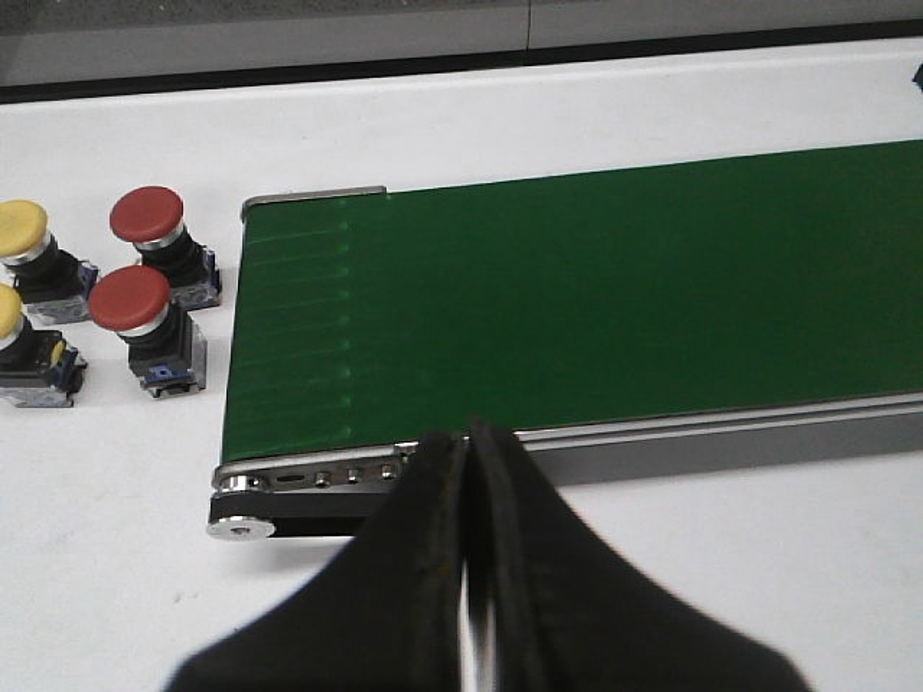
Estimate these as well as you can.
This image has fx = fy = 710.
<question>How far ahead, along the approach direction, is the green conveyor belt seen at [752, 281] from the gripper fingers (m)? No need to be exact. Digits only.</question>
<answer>0.23</answer>
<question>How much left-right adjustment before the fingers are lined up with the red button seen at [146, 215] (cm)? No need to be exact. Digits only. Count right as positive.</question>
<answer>-16</answer>
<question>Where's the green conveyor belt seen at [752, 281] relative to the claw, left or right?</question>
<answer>right</answer>
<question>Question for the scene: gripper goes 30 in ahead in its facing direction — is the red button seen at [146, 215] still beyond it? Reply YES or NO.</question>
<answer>NO.</answer>
